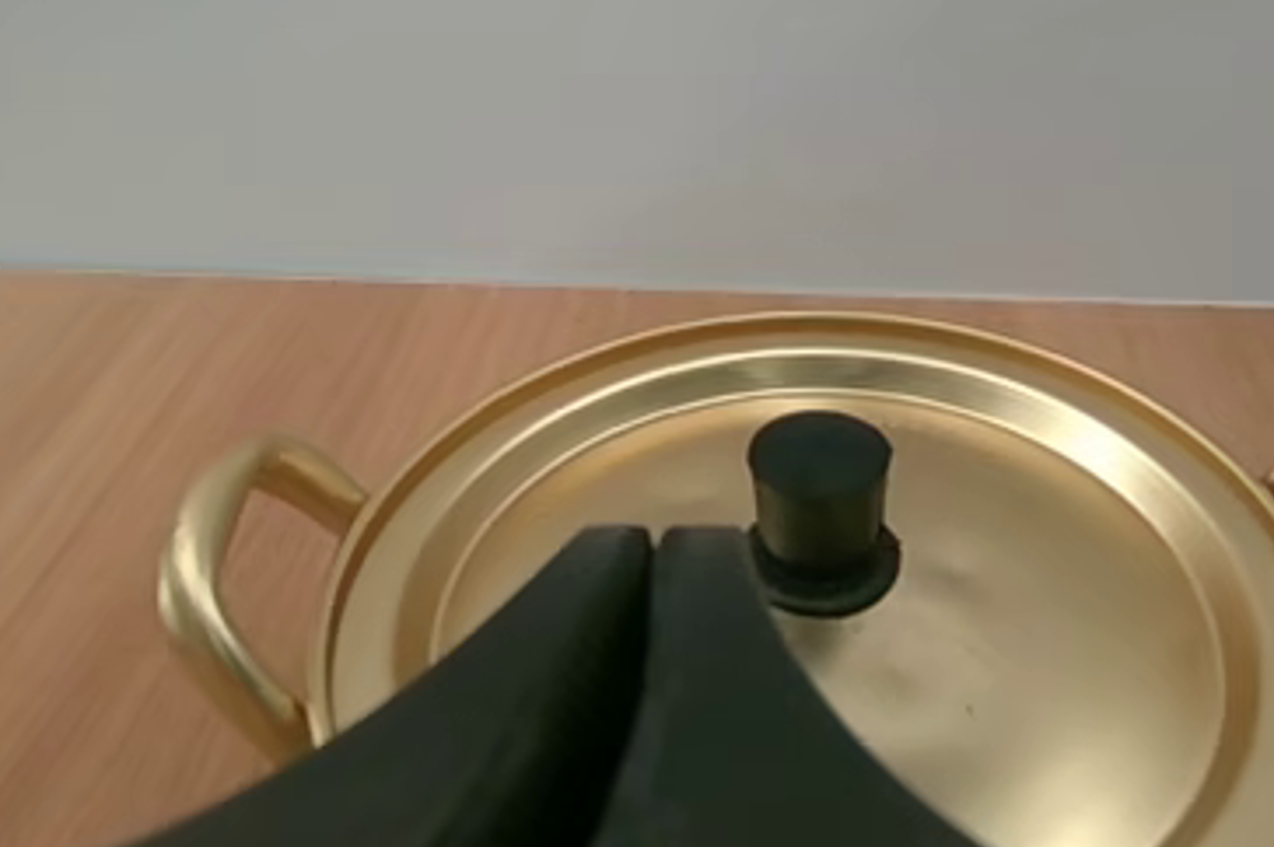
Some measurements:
The black knob — real length, in centimetres? Answer: 3
Measure the width of the black knob from the image. [centimetres] Answer: 2
Find the distance between the lid at [1100, 663] and the black knob at [827, 554]. [centimetres] Answer: 5
